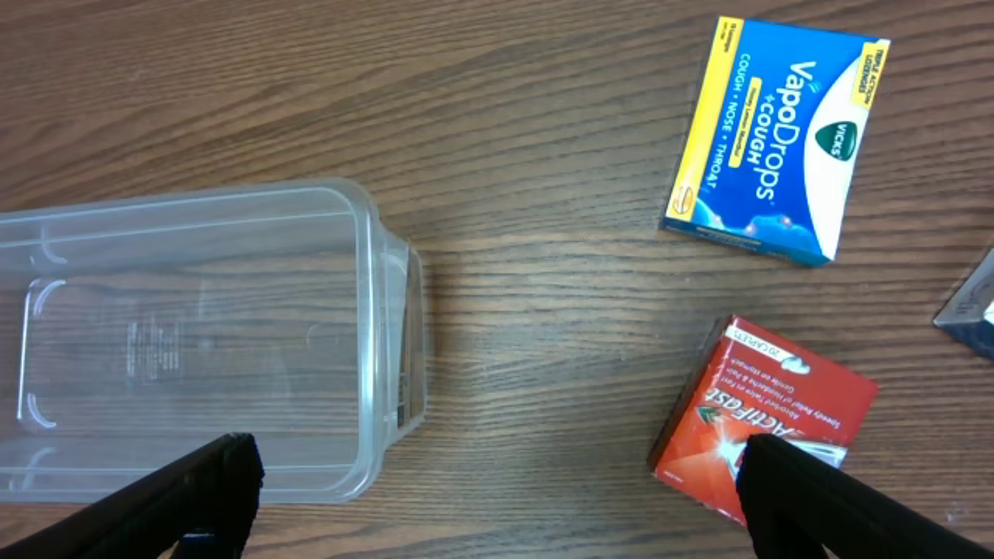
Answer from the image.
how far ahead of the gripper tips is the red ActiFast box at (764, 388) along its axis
~121 millimeters
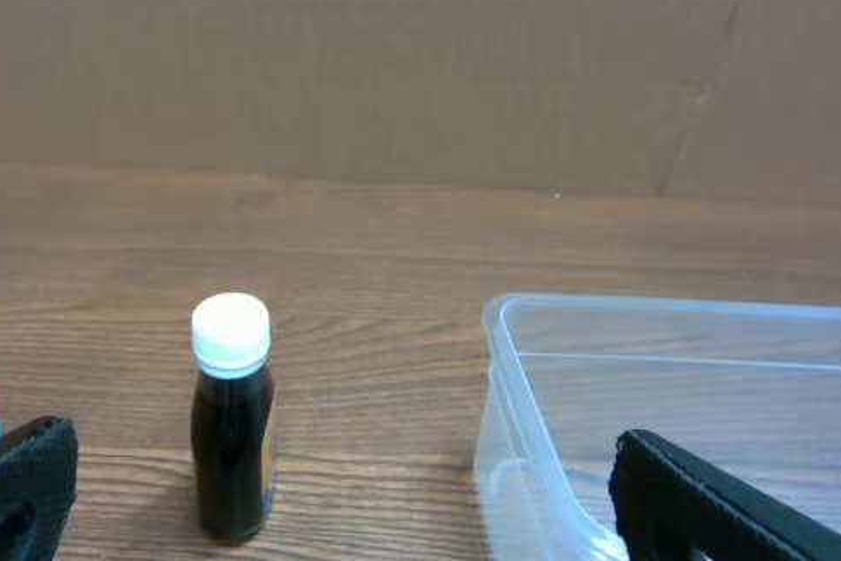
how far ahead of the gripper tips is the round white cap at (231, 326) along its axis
~105 millimeters
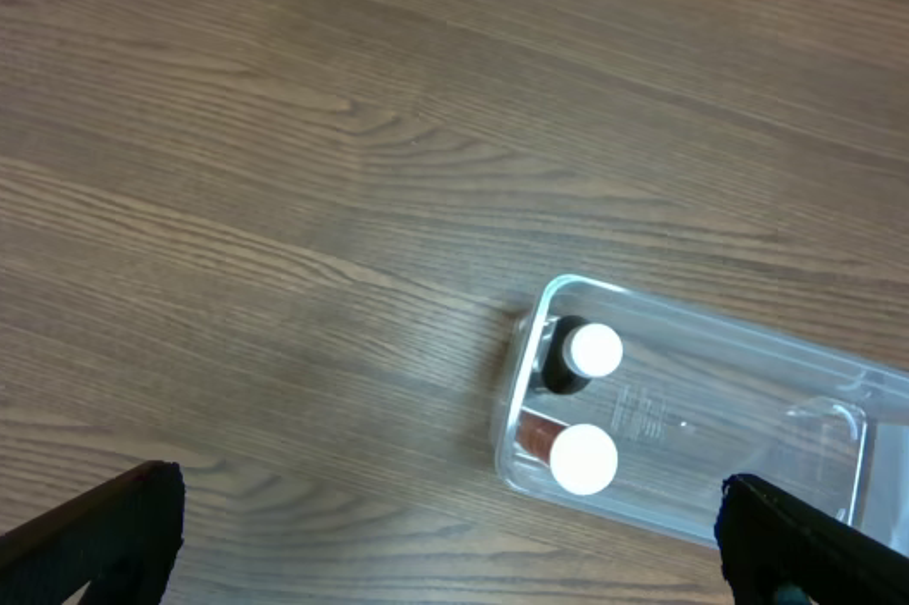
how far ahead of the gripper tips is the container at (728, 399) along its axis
~289 millimeters
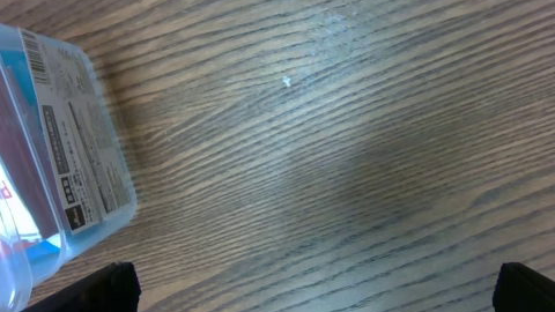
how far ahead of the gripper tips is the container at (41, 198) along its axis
~59 millimeters
